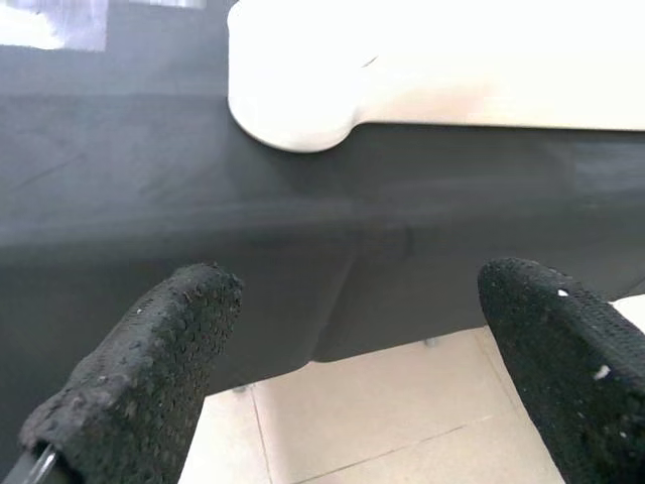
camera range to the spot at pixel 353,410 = 89.8 cm
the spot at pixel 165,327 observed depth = 6.7 cm
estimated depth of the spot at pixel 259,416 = 83.5 cm
